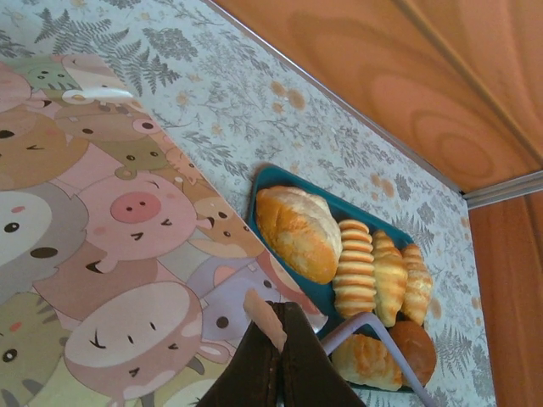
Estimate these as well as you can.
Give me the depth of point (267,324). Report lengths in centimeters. 7.5 centimeters
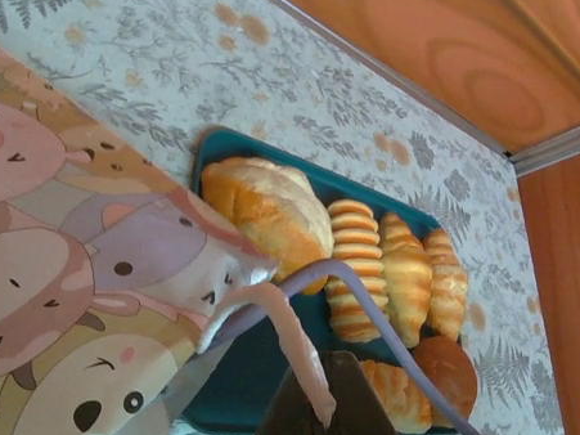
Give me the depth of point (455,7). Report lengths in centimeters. 67.6 centimeters
